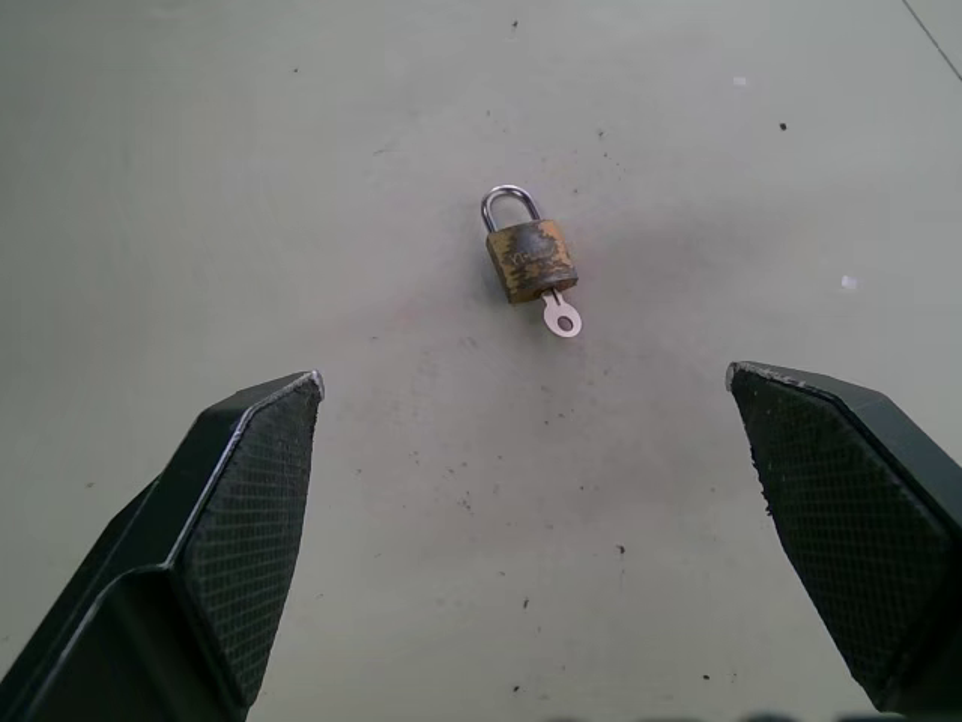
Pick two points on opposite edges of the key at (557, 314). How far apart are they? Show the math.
Physical span ≈ 1.6 cm
Opposite edges: (542, 297), (576, 334)
Apparent span = √((576 - 542)² + (334 - 297)²) = 50 px
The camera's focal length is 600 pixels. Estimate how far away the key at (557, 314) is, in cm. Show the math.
Distance from the camera = focal length × physical span / apparent span = 600 × 1.6 / 50 = 19.2 cm
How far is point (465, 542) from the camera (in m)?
0.164
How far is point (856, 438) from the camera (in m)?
0.070
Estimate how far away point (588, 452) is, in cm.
17.8
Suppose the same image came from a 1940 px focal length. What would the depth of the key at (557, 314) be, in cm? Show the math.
Distance from the camera = focal length × physical span / apparent span = 1940 × 1.6 / 50 = 62.1 cm
